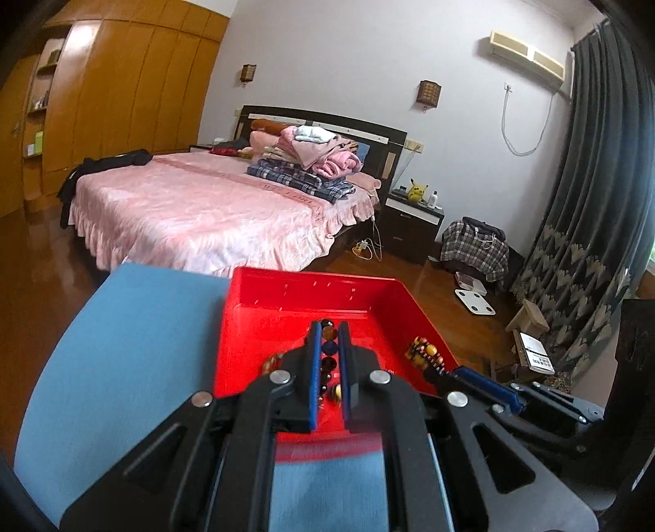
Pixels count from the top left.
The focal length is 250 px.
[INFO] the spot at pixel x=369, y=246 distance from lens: 2.04 m.
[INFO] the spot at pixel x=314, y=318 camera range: 0.37 m.
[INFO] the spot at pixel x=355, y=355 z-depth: 0.09 m.
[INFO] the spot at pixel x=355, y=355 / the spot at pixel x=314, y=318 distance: 0.28 m.
